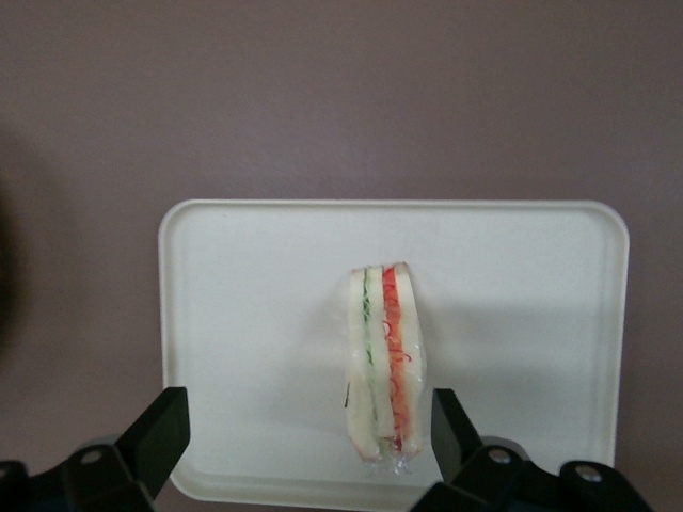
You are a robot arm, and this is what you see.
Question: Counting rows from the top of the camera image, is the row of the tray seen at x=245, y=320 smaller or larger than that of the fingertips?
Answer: Smaller

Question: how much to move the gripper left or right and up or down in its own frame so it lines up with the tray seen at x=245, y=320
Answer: Left: 72 mm and down: 31 mm

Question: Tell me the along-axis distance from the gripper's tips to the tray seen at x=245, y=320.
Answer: 193 mm

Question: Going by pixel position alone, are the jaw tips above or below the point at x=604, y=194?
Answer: Below

